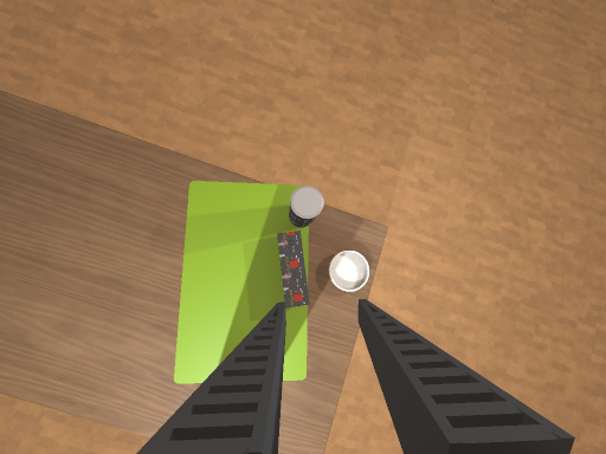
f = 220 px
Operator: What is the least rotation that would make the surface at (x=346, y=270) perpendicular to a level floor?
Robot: Approx. 90°.
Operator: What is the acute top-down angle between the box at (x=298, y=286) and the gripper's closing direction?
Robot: Approx. 85°.
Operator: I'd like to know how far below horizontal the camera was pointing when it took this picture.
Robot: Approx. 82°.
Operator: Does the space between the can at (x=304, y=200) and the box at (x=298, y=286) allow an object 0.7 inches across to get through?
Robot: No.
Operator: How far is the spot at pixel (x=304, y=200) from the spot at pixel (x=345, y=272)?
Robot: Approx. 8.0 inches.
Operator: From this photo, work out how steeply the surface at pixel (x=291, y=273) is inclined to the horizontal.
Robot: Approx. 0°.
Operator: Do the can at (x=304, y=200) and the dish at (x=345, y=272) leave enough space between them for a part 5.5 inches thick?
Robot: No.
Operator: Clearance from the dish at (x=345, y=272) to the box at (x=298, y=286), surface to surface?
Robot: Approx. 2.0 inches.
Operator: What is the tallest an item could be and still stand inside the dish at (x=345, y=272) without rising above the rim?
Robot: Approx. 0.6 inches.
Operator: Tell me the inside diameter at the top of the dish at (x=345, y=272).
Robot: Approx. 3.0 inches.
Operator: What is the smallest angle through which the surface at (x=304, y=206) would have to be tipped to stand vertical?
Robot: Approx. 90°.
